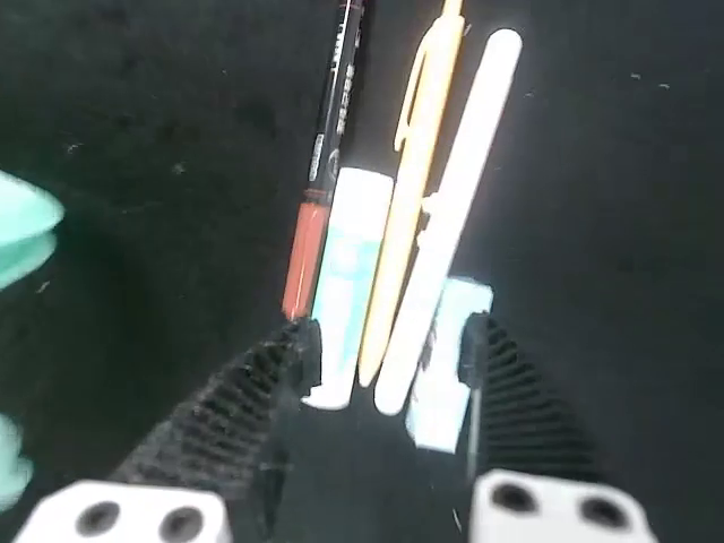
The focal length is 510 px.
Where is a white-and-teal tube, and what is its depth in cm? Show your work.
Location: (346, 273)
Opposite edges: (317, 284), (369, 294)
Span in pixels = √((369 - 317)² + (294 - 284)²) = 53 px
Real span ≈ 1.9 cm
Depth = focal length × real span / span in pixels = 510 × 1.9 / 53 = 18.3 cm
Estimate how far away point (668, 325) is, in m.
0.21
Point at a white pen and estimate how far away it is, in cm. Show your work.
Location: (458, 191)
Opposite edges: (380, 411), (509, 29)
Span in pixels = √((509 - 380)² + (411 - 29)²) = 403 px
Real span ≈ 15.4 cm
Depth = focal length × real span / span in pixels = 510 × 15.4 / 403 = 19.5 cm
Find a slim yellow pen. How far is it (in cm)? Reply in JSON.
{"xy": [413, 170], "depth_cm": 18.9}
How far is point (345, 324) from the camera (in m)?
0.19
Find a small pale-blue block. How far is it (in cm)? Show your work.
Location: (446, 363)
Opposite edges: (427, 447), (467, 279)
Span in pixels = √((467 - 427)² + (447 - 279)²) = 173 px
Real span ≈ 6.9 cm
Depth = focal length × real span / span in pixels = 510 × 6.9 / 173 = 20.3 cm
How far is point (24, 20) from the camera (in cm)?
19.0
